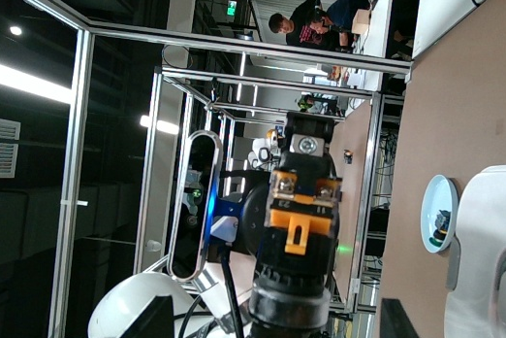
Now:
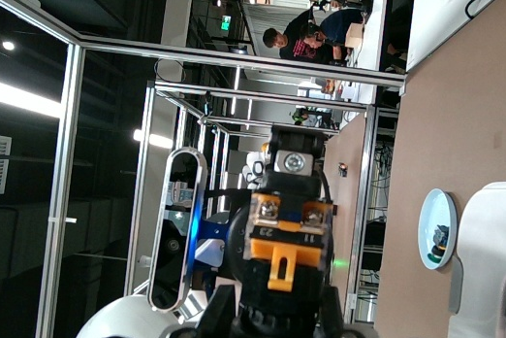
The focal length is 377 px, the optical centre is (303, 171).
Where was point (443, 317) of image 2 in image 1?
[443, 298]
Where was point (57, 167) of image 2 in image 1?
[69, 152]
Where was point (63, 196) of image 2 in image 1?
[74, 180]
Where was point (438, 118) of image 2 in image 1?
[443, 106]
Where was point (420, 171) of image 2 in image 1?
[424, 157]
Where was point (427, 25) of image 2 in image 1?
[434, 12]
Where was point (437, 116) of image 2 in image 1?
[442, 103]
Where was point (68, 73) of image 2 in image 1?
[78, 59]
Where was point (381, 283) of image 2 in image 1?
[384, 268]
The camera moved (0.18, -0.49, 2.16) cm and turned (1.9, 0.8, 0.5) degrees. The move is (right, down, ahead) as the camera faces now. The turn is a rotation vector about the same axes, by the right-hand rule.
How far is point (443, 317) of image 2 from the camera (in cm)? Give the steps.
In image 1: (443, 298)
Lens distortion: small
Without the rotation = (443, 298) rotated by (-1.9, -0.8, -0.5) degrees = (440, 310)
Disparity in y = 310 - 317 = -7 px, too small to triangulate
Estimated depth ≈ 80.2 cm
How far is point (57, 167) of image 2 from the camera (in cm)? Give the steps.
In image 1: (69, 152)
Lens distortion: small
Without the rotation = (69, 152) rotated by (-1.9, -0.8, -0.5) degrees = (62, 166)
Disparity in x = 62 - 57 = 5 px, too small to triangulate
Estimated depth ≈ 131.5 cm
